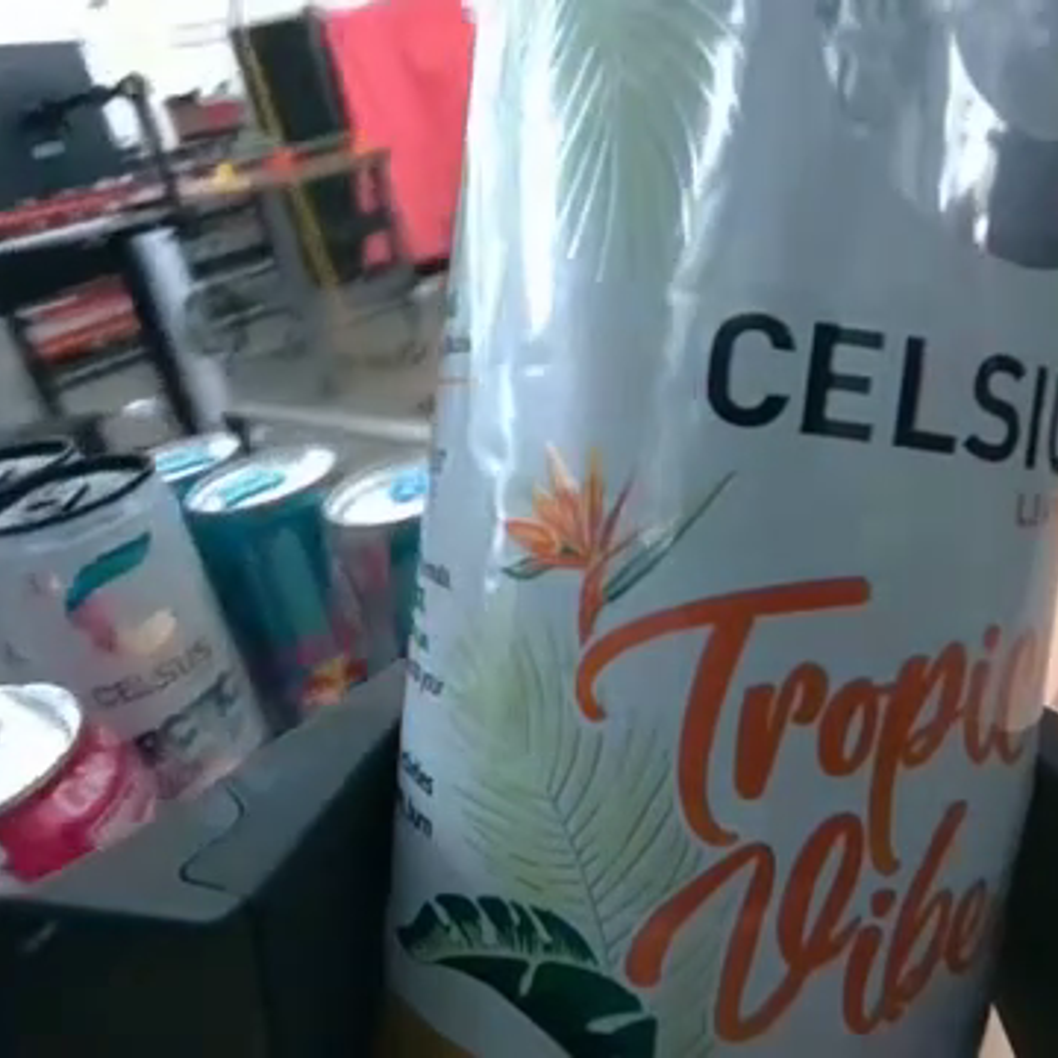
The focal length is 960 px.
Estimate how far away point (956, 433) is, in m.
0.066
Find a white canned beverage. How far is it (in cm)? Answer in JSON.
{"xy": [792, 189], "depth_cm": 6.3}
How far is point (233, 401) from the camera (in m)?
3.580
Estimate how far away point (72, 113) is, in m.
2.987
